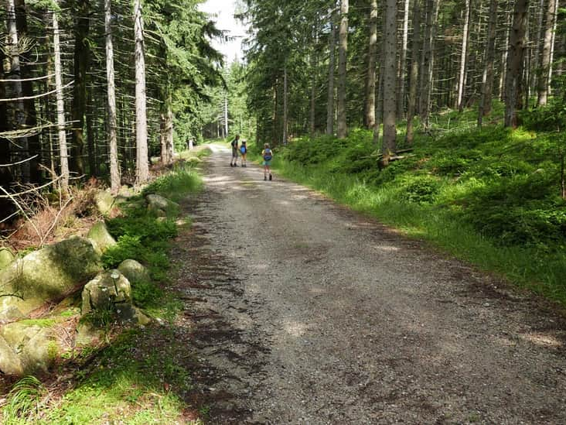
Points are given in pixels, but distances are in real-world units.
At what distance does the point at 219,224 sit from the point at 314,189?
21.9 feet

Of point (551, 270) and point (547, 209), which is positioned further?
point (547, 209)

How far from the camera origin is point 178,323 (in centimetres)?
489

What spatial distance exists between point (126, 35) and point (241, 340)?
21.3m

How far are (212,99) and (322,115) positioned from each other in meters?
21.8

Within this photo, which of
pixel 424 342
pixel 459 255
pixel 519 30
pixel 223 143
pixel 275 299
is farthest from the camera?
pixel 223 143

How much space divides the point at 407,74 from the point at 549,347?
4032cm

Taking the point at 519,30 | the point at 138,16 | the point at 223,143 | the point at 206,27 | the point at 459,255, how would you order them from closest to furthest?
the point at 459,255 → the point at 519,30 → the point at 138,16 → the point at 206,27 → the point at 223,143

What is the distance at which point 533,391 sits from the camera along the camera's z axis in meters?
3.57

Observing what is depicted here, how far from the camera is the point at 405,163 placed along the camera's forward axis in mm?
13796

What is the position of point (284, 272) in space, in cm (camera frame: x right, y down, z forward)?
(2, 107, 667)

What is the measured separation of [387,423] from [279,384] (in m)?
1.09

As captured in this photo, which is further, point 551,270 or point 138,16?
point 138,16

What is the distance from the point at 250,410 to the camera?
11.2 ft

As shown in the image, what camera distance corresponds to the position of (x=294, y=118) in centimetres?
4515

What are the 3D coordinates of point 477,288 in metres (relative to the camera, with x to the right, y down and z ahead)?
(3.05, 1.19, 5.86)

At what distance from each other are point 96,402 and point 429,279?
506cm

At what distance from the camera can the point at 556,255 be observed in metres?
6.51

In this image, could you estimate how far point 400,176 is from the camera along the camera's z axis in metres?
12.9

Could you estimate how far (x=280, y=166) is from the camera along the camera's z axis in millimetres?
24453

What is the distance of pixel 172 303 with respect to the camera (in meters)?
5.34

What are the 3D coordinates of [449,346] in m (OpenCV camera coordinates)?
(1.94, 1.55, 4.33)

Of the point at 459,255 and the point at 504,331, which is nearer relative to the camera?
the point at 504,331
